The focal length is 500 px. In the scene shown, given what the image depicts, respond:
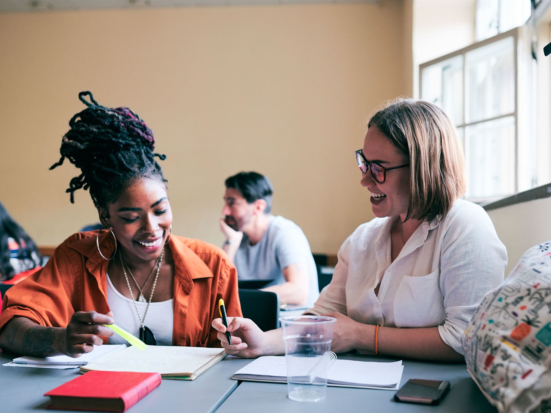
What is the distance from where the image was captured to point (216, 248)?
1.79 m

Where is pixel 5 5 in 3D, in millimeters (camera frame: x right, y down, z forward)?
(-2678, -1994, 4944)

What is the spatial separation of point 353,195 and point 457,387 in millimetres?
3666

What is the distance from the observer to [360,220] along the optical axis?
4650 millimetres

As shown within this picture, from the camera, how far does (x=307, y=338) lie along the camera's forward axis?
0.97 metres

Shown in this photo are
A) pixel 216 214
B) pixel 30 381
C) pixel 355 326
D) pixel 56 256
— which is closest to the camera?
pixel 30 381

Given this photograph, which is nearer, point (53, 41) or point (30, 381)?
point (30, 381)

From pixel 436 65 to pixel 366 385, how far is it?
302cm

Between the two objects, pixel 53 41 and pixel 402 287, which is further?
pixel 53 41

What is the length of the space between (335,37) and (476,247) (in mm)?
3780

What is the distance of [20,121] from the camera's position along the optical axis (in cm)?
508

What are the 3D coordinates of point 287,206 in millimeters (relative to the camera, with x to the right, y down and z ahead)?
(111, 0, 4734)

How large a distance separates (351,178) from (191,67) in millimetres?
1902

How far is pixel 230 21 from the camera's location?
15.8 ft

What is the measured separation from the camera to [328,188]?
15.4 ft

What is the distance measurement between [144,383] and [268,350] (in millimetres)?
418

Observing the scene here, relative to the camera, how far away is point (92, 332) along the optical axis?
1261 millimetres

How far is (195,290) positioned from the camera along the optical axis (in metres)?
1.65

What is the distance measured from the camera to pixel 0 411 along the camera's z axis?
956 mm

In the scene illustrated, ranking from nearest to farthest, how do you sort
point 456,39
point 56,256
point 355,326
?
point 355,326, point 56,256, point 456,39

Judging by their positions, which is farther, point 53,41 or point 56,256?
point 53,41

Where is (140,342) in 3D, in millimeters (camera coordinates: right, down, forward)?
(-361, 367, 1337)

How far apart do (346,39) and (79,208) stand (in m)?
3.07
